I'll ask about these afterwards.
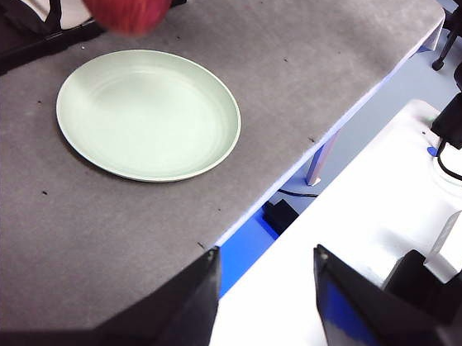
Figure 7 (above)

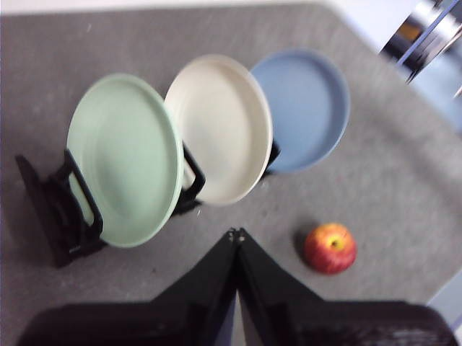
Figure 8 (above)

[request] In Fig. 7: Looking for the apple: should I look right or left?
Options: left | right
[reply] left
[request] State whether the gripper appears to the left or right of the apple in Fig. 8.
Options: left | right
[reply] left
